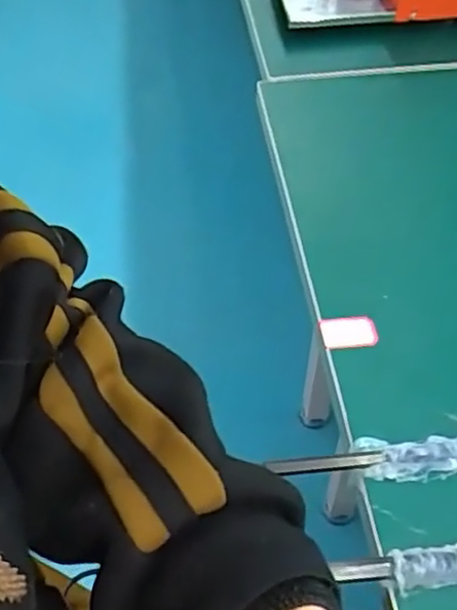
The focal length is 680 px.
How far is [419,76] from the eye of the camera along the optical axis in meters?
0.67

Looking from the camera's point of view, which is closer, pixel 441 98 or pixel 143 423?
pixel 143 423

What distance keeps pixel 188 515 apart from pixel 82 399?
0.07 metres

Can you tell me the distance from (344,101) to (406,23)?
0.351 ft

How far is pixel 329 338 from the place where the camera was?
17.83 inches

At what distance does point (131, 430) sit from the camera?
0.27m

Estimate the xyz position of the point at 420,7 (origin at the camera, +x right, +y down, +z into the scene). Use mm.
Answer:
(185, -288, 692)

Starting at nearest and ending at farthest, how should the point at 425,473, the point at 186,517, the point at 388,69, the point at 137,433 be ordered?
the point at 186,517
the point at 137,433
the point at 425,473
the point at 388,69

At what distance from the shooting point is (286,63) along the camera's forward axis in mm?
708

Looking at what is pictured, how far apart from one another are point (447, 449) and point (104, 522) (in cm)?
22.5

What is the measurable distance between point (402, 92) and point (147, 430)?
0.51 metres

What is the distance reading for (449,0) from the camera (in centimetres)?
68.7

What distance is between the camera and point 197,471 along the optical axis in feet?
0.80

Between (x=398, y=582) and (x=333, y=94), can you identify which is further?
(x=333, y=94)

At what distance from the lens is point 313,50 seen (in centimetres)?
70.0

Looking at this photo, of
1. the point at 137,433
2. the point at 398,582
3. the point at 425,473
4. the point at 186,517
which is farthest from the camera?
the point at 425,473

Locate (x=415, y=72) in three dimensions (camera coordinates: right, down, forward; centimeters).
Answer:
(17.5, -21.8, 66.8)

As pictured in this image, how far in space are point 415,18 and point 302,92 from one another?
14.3 cm

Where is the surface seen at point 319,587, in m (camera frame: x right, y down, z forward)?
(0.030, 0.095, 0.227)

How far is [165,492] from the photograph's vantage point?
239mm

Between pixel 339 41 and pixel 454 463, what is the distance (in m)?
0.47

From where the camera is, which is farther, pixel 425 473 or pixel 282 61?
pixel 282 61

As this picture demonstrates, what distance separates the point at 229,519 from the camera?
238 millimetres
